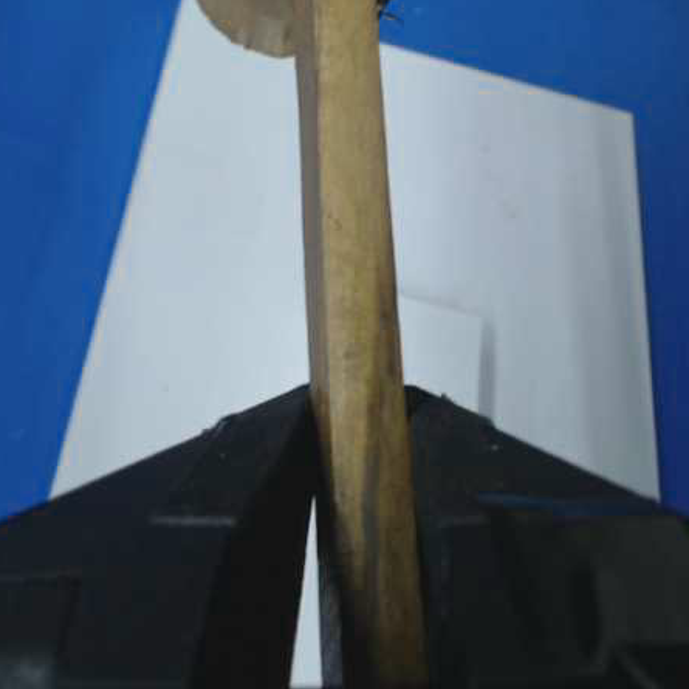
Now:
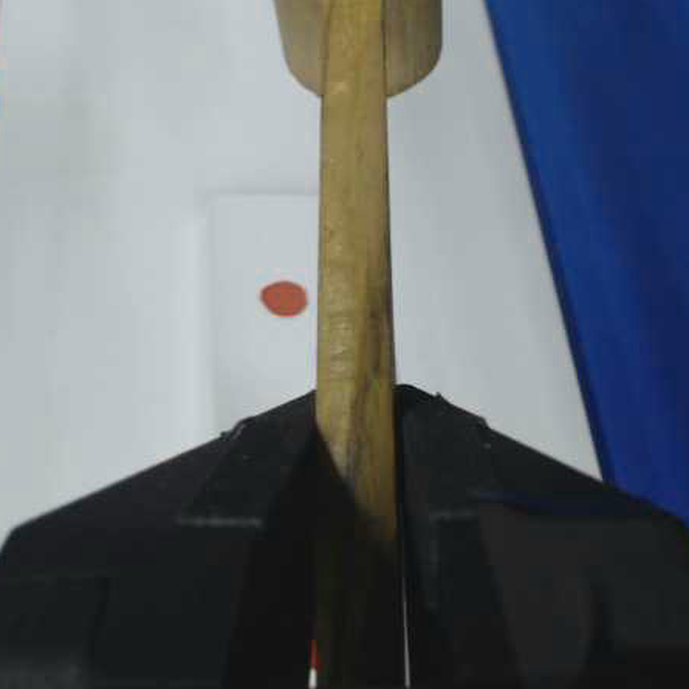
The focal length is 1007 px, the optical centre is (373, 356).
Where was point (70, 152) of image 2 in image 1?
[200, 192]
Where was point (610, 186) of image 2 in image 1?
out of view
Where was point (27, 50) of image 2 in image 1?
[174, 75]
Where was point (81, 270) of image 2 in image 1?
[192, 317]
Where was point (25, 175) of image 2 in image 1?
[152, 206]
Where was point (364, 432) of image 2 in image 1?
moved
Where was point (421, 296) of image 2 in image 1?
[519, 417]
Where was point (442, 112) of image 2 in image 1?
[566, 229]
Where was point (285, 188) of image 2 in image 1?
[404, 275]
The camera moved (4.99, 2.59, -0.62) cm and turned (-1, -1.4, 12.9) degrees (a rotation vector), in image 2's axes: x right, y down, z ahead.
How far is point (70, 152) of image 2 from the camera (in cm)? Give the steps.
Match in image 1: (200, 192)
Lens distortion: small
Corrected for the turn = (200, 192) rotated by (1, 1.4, -12.9) degrees = (191, 215)
Disparity in x = 191 - 70 = 121 px
Pixels from centre = 191 - 373 = -182 px
Depth = (focal length * move right - pixels from centre * move ahead) / disparity = (1007 * 4.99 - (-182) * (-0.62)) / 121 = (5024.93 - 112.84) / 121 = 4912.09 / 121 = 40.6 cm
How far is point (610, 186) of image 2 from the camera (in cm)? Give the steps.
Match in image 1: out of view, so can't triangulate
Estimated depth ≈ 43.7 cm
